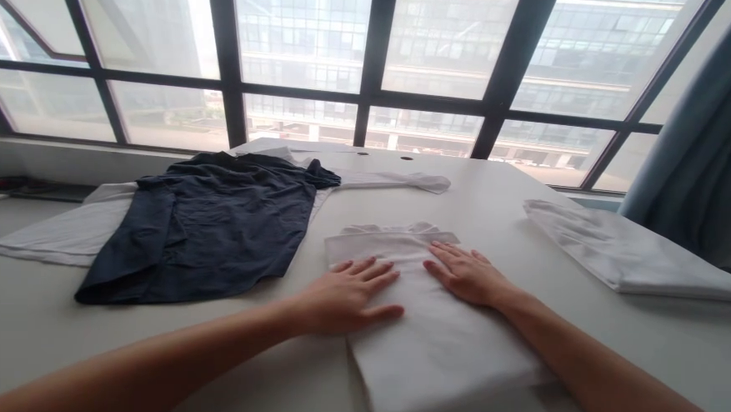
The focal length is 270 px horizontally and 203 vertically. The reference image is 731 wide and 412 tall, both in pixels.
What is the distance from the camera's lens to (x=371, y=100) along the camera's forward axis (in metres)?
1.496

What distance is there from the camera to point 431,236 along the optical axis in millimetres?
528

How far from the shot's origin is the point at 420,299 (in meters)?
0.379

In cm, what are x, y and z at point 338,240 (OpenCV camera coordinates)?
(-4.6, 7.7, 48.2)

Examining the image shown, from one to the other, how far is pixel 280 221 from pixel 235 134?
1.533 m

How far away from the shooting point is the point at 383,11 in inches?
48.46

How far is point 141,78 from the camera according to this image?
151.2 cm

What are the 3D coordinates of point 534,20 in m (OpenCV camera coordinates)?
(0.888, -1.289, 1.225)

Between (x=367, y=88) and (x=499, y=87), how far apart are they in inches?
30.59

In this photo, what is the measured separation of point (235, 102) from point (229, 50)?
36.4 cm

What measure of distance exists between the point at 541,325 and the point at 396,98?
159.4 cm

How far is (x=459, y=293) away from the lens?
15.30 inches

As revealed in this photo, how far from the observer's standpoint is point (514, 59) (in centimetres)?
135.0

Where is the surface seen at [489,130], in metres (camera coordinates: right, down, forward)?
(0.786, -0.633, 1.602)

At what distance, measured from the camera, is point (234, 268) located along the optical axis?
1.362 feet

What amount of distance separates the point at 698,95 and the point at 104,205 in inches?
107.85

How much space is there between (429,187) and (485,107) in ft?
3.726

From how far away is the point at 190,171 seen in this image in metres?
0.724
